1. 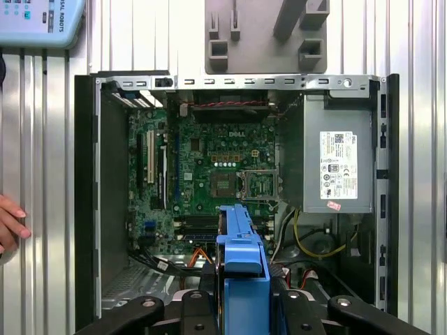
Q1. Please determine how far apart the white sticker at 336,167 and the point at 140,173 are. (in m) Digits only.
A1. 0.302

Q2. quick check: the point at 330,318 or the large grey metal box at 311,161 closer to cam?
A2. point at 330,318

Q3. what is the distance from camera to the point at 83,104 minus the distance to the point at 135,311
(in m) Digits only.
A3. 0.204

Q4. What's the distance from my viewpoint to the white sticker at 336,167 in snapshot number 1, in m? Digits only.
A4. 0.317

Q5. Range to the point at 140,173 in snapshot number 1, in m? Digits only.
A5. 0.458

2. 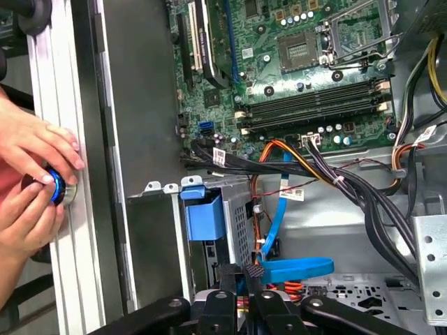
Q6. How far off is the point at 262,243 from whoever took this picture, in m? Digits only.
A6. 0.272

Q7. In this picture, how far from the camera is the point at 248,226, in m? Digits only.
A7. 0.258

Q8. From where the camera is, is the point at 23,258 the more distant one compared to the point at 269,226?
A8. Yes.

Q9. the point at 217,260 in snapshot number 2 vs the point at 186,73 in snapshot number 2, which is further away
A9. point at 186,73 in snapshot number 2

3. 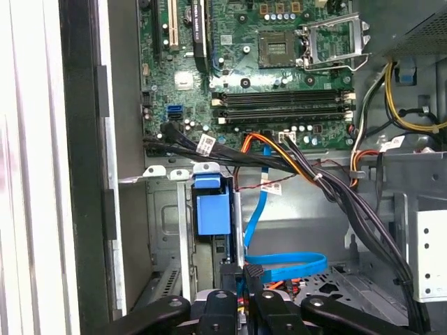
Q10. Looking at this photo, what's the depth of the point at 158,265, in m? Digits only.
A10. 0.335

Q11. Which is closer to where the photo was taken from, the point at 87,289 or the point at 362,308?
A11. point at 87,289

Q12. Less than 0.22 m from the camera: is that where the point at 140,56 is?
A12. No.

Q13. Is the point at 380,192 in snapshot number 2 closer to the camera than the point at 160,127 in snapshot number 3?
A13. Yes.

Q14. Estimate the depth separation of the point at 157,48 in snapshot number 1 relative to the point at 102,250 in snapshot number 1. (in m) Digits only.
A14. 0.140

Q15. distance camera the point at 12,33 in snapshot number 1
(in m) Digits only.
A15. 0.454

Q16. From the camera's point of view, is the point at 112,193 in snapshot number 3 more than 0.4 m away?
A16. No.

